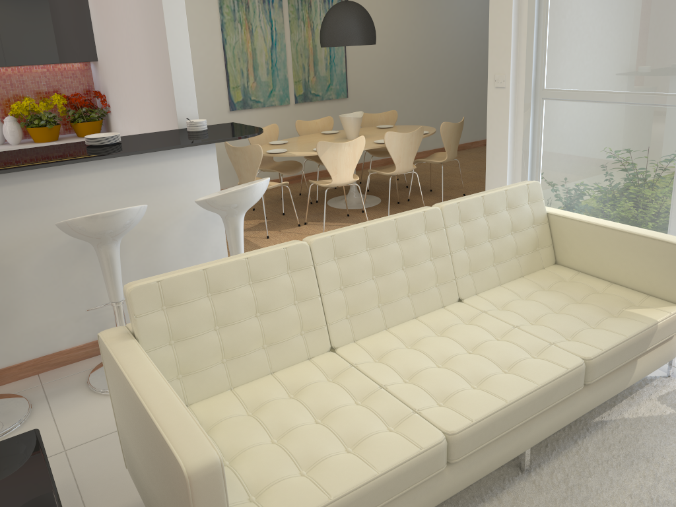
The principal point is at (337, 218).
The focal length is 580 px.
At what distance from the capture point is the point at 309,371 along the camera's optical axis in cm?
242

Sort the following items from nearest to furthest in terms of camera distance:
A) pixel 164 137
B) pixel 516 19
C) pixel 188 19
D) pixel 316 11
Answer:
pixel 164 137
pixel 516 19
pixel 188 19
pixel 316 11

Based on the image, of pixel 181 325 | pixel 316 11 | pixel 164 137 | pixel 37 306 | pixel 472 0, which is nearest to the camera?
pixel 181 325

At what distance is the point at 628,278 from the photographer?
3040 millimetres

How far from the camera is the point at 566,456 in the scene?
2487mm

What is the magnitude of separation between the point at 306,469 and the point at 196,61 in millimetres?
5627

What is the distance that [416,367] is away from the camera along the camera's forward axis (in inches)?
95.2

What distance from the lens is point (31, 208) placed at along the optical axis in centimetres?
318

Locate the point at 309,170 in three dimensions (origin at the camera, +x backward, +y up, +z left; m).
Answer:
(-7.82, 0.65, 0.38)

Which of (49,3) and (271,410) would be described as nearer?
(271,410)

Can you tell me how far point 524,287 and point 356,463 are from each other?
159 cm

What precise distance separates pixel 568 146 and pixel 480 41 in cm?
469

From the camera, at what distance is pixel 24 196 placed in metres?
3.15

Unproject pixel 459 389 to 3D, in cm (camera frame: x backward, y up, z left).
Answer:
(-226, -66, -47)

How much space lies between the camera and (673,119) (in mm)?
4167

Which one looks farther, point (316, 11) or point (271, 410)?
point (316, 11)

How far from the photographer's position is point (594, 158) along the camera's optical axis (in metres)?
4.74

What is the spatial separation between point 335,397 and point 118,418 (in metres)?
0.82

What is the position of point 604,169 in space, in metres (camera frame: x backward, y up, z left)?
(-4.68, 0.40, -2.14)

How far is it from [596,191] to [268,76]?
4102 millimetres

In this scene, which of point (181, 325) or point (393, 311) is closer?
point (181, 325)

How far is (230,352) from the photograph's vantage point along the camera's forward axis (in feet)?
7.64

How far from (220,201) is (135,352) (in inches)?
52.4
